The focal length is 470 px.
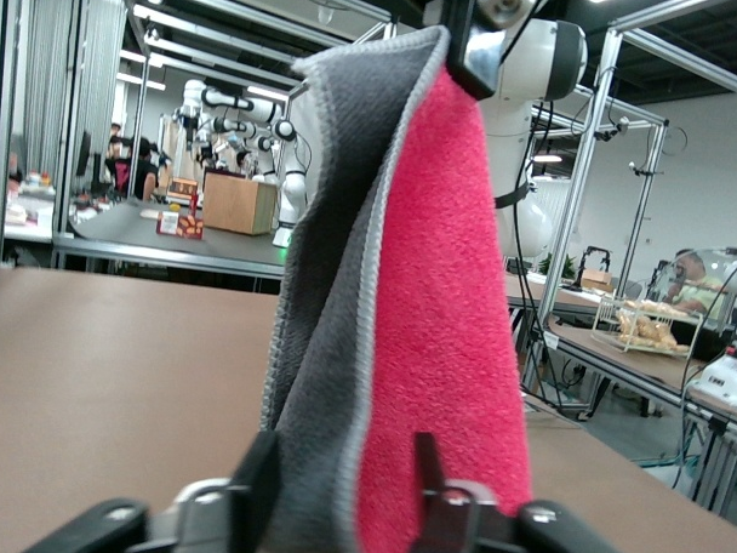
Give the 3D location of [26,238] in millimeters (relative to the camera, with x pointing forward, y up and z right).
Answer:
(1802, 146, -1309)

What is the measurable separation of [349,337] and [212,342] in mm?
930

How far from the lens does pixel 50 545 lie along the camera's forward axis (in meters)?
0.097

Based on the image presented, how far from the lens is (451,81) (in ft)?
0.533

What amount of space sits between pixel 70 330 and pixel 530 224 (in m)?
0.903

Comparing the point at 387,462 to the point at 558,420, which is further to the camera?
the point at 558,420

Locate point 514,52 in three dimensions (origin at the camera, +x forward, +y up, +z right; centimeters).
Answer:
(65.6, 31.5, 20.6)

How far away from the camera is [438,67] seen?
0.511ft

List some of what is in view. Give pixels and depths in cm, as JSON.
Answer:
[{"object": "towel", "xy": [409, 286], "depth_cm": 15.0}]

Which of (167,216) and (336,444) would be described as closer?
(336,444)

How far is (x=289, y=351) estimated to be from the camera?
0.159 metres

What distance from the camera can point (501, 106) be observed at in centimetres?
73.6

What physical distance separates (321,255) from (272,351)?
0.038 metres

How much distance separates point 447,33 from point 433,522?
0.495 feet

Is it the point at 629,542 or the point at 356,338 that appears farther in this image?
the point at 629,542

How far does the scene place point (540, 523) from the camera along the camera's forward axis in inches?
4.01

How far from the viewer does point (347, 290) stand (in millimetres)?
139

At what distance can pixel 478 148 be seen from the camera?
165 mm
